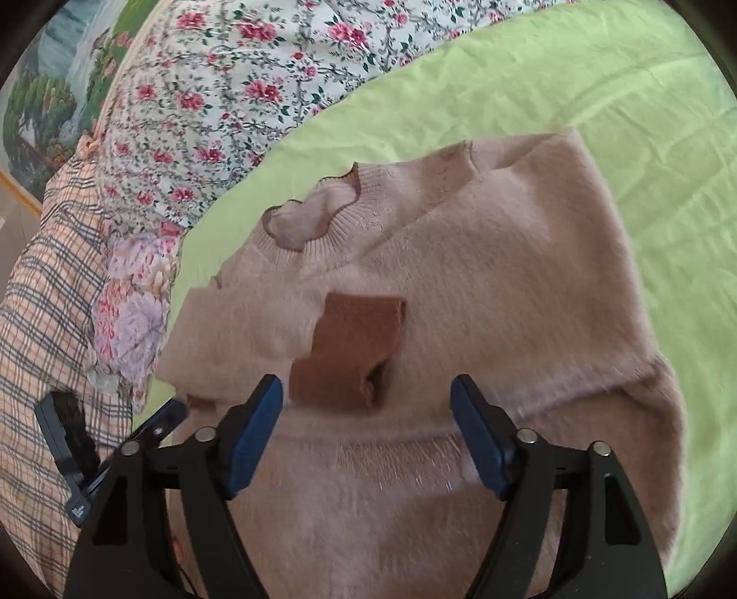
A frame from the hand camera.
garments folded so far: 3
How far is the point at (x=230, y=92) from point (x=441, y=402)?
Answer:
453 mm.
How far from the camera would you say the point at (x=230, y=92) is?
Answer:
289 mm.
What's farther from the viewpoint: the small beige-pink sweater at (x=484, y=276) or the point at (x=349, y=349)?
Answer:
The point at (x=349, y=349).
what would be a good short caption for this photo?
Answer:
robot gripper folding a sweater
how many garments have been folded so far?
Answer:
3 garments
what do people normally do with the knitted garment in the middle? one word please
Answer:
wear
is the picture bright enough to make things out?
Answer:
yes, it's well lit
